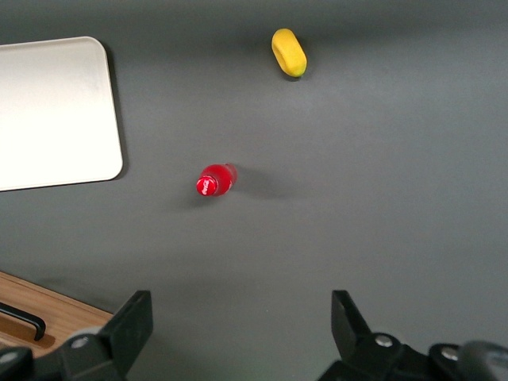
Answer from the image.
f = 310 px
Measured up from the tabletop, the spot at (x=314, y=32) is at 0.0cm.
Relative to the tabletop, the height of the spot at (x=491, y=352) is 51.0cm.
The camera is 60.1cm above the tabletop.
